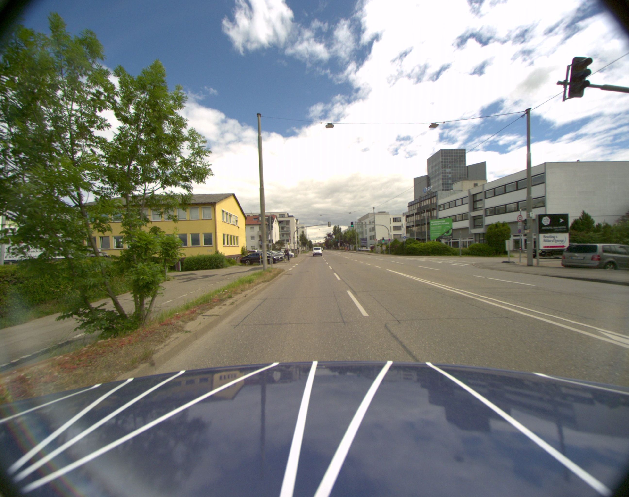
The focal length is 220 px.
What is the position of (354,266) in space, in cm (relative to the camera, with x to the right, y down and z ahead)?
(323, 131, 1837)

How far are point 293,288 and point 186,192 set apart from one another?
5668 mm

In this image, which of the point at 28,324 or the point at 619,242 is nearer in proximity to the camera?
the point at 28,324

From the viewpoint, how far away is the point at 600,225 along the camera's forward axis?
1251 inches

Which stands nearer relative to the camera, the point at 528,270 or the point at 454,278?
the point at 454,278

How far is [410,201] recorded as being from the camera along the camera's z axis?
73771 mm

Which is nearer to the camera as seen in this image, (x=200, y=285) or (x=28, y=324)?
(x=28, y=324)

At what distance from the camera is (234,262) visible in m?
31.1

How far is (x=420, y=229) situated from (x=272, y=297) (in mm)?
68856

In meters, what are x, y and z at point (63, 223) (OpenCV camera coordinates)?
(-3.21, -0.35, 2.82)

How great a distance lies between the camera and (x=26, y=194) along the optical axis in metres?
2.85

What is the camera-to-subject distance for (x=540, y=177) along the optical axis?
120ft

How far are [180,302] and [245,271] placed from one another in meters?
11.0

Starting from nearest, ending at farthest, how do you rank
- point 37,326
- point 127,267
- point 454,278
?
point 127,267, point 37,326, point 454,278

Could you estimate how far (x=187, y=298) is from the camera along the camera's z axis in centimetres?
1034

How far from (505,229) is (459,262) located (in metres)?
14.6

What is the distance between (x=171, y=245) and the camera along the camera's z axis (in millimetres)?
4453

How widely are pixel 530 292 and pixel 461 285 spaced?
79.1 inches

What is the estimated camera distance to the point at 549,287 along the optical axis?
8461 mm

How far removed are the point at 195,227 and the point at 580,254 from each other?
3358 cm

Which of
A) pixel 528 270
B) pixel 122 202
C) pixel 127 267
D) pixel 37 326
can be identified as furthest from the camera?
pixel 528 270

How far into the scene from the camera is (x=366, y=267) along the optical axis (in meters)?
17.0

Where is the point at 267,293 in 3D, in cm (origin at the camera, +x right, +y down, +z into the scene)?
(-194, 170, 884)
